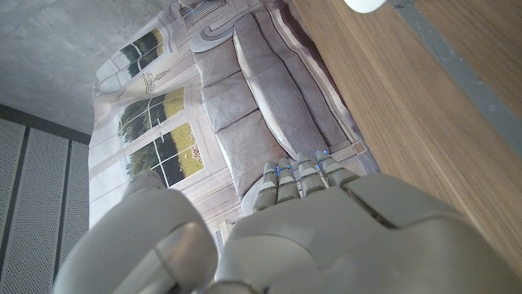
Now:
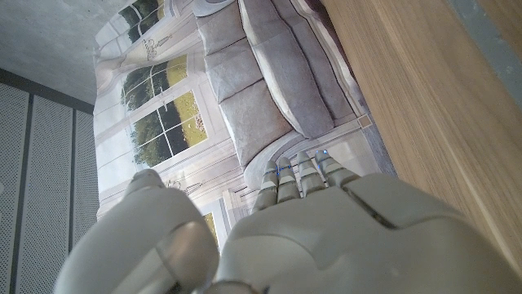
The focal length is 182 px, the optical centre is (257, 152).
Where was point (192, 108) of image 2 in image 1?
[189, 138]
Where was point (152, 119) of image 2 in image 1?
[148, 150]
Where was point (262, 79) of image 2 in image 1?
[257, 109]
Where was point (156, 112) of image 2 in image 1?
[152, 143]
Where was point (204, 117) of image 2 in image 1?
[201, 147]
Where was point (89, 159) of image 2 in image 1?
[82, 191]
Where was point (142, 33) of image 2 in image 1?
[141, 68]
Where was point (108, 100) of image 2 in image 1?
[104, 132]
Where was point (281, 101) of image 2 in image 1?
[277, 130]
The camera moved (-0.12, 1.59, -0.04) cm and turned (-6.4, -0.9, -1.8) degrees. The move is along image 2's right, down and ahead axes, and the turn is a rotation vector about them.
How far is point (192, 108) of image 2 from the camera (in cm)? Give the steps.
Match in image 1: (189, 138)
Lens distortion: small
Without the rotation = (189, 138) rotated by (6.4, 0.9, 1.8) degrees = (192, 115)
Disparity in y = 115 - 108 = 7 px, too small to triangulate
Depth: about 55.5 cm
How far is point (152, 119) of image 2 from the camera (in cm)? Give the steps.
Match in image 1: (148, 150)
Lens distortion: small
Without the rotation = (148, 150) rotated by (6.4, 0.9, 1.8) degrees = (151, 126)
Disparity in y = 126 - 119 = 7 px, too small to triangulate
Depth: about 58.5 cm
